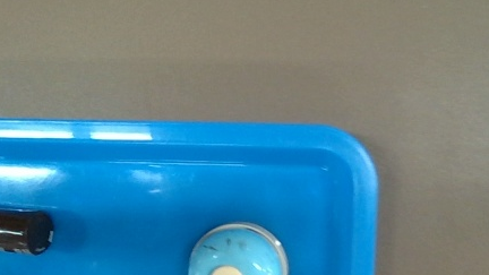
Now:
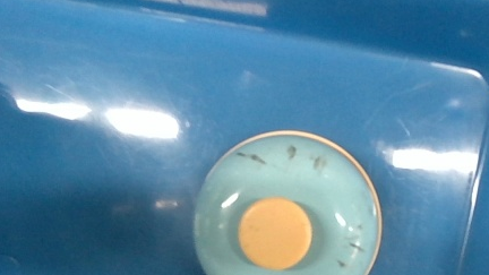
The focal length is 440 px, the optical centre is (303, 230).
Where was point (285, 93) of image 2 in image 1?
[227, 197]
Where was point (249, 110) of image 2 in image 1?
[209, 209]
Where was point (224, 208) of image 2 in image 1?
[201, 274]
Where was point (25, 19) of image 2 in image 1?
[80, 176]
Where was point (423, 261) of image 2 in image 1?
out of view
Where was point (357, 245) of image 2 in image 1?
out of view
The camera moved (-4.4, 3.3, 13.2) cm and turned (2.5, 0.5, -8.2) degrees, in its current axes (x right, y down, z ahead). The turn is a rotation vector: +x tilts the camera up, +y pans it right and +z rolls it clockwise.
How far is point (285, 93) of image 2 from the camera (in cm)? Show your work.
Same point in image 1: (227, 197)
Lens distortion: small
With the camera's turn undone = (227, 197) rotated by (-2.5, -0.5, 8.2) degrees = (227, 205)
Disparity in y = 205 - 93 = 112 px
Pixels from centre = 205 - 230 = -25 px
Depth = (focal length * move down - pixels from centre * move ahead) / disparity = (440 * 3.3 - (-25) * 13.2) / 112 = (1452 - (-330)) / 112 = 1782 / 112 = 15.9 cm
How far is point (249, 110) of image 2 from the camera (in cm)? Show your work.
Same point in image 1: (209, 209)
Lens distortion: small
With the camera's turn undone = (209, 209) rotated by (-2.5, -0.5, 8.2) degrees = (208, 215)
Disparity in y = 215 - 110 = 105 px
Pixels from centre = 215 - 230 = -15 px
Depth = (focal length * move down - pixels from centre * move ahead) / disparity = (440 * 3.3 - (-15) * 13.2) / 105 = (1452 - (-198)) / 105 = 1650 / 105 = 15.7 cm
